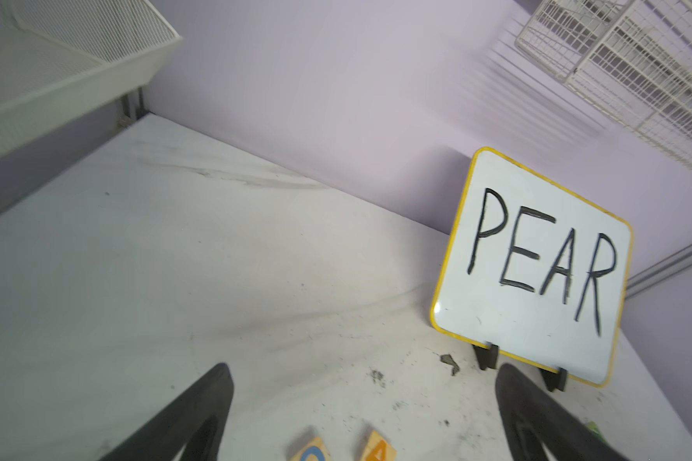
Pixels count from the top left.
If a plan requires the block seen at (312,449) to be left of the gripper in the camera view, is that requirement met? Answer in JSON. Answer: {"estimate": "yes"}
Does the right half of the photo contain less or more of the whiteboard seen at (530,289) than the left half? Answer in JSON. Answer: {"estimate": "more"}
